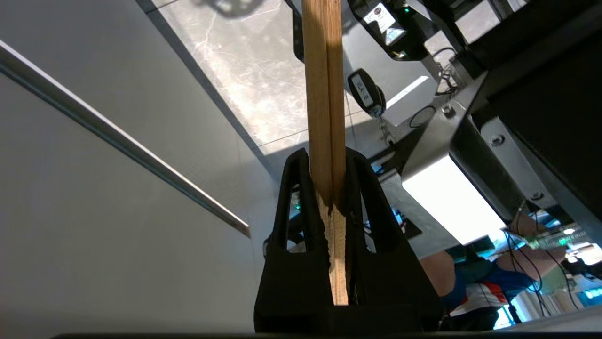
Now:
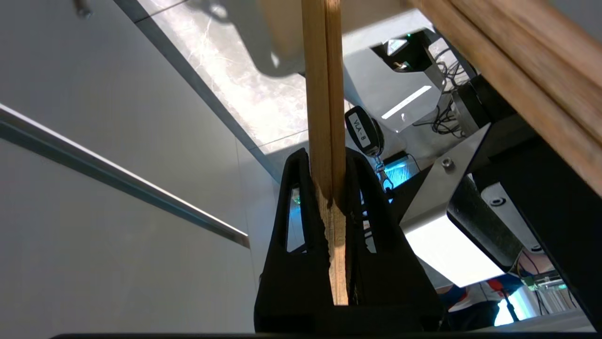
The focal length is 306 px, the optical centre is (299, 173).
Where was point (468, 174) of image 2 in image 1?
[468, 116]
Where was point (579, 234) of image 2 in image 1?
[579, 142]
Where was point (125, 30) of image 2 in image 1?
[134, 16]
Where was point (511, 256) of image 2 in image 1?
[512, 210]
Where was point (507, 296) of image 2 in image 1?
[507, 301]
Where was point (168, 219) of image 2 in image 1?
[172, 194]
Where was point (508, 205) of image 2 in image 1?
[507, 144]
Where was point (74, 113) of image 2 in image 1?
[85, 80]
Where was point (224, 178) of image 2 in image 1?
[226, 168]
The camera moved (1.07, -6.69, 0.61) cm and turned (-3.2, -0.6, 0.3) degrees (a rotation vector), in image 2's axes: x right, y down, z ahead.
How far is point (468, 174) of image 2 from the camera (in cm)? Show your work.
In image 1: (468, 116)
Lens distortion: small
With the camera's turn undone = (468, 116) rotated by (3.2, 0.6, -0.3) degrees = (474, 97)
Parallax in y = 97 - 174 = -77 px
Pixels from centre = 97 - 173 = -76 px
Depth = (focal length * move down - pixels from centre * move ahead) / parallax = (306 * (-6.69) - (-76) * 0.61) / (-77) = (-2047.14 - (-46.36)) / (-77) = -2000.78 / (-77) = 26.0 cm
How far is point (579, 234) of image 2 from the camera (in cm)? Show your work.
In image 1: (579, 142)
Lens distortion: small
With the camera's turn undone = (579, 142) rotated by (3.2, 0.6, -0.3) degrees = (587, 123)
Parallax in y = 123 - 234 = -111 px
Pixels from centre = 123 - 173 = -50 px
Depth = (focal length * move down - pixels from centre * move ahead) / parallax = (306 * (-6.69) - (-50) * 0.61) / (-111) = (-2047.14 - (-30.5)) / (-111) = -2016.64 / (-111) = 18.2 cm
